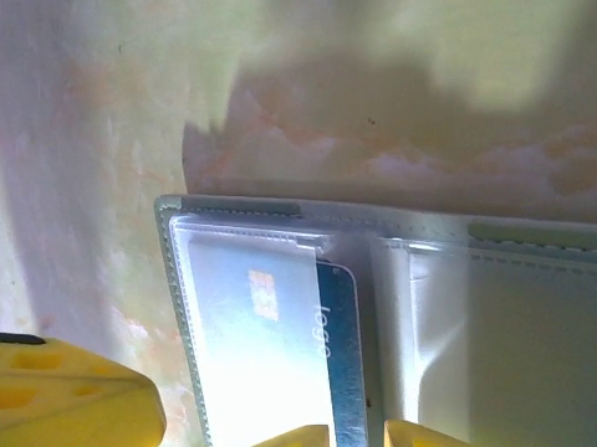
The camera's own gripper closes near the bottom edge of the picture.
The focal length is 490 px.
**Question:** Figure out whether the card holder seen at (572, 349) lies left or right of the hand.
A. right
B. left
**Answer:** A

